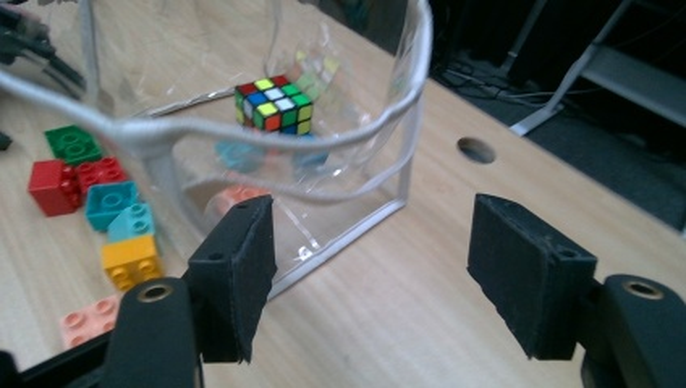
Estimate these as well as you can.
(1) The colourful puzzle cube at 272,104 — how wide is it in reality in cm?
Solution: 7.2
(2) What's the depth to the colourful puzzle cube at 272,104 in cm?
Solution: 32.8
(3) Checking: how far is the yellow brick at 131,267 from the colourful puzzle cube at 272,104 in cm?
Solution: 17.9
